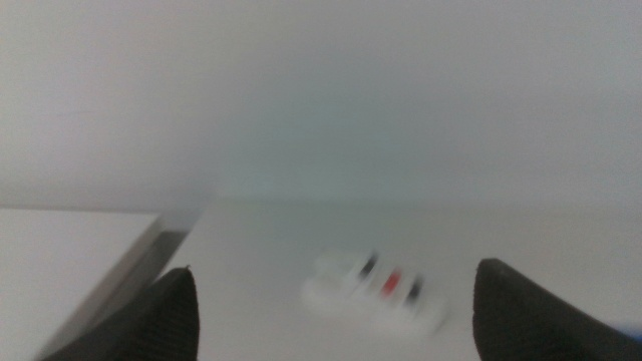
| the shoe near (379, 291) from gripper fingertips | 33cm. |
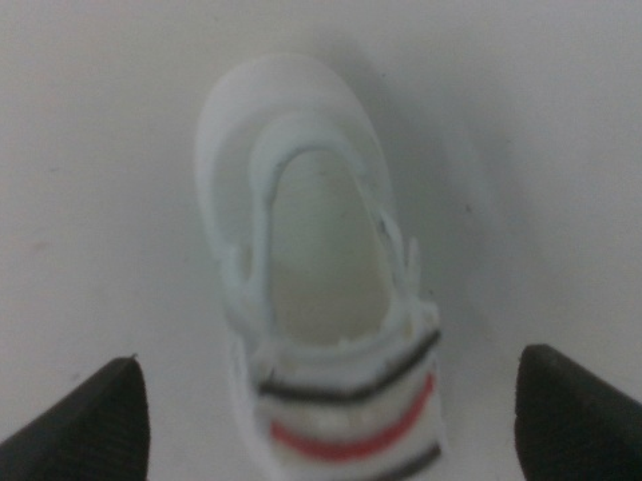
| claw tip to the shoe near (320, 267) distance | 5cm. |
